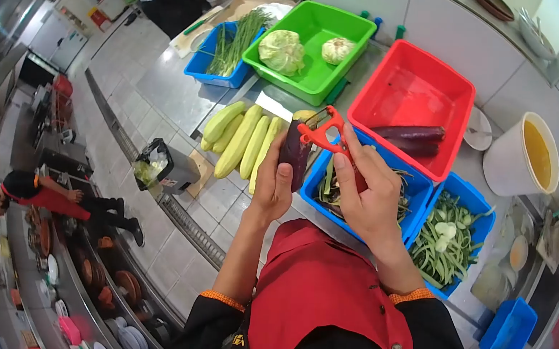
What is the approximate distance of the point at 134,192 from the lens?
1919 millimetres

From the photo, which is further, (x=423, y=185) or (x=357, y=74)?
(x=357, y=74)

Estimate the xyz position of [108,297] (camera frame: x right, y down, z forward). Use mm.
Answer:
(-1261, 886, 1052)

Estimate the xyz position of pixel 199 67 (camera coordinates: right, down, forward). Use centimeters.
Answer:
(-31.5, -41.8, 75.4)

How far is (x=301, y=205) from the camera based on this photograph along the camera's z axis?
24.25 inches

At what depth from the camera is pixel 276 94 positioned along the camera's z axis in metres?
0.757

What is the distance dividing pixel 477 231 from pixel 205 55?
1.156 meters

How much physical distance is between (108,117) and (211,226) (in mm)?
2349

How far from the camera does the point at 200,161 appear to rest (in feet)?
5.652

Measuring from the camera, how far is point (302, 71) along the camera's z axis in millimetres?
734

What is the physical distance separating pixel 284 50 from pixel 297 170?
0.546 metres

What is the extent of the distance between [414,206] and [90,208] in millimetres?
2976

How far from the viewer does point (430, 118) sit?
1.930ft

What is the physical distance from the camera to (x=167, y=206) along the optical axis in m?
1.790

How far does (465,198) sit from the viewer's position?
1.562 feet

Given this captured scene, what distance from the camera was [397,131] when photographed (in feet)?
1.949

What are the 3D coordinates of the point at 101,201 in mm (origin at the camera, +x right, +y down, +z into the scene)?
(-2067, 302, 1920)

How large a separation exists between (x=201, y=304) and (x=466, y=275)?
66.2 centimetres

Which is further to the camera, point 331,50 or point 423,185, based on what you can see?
point 331,50

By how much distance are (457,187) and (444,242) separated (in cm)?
16.4
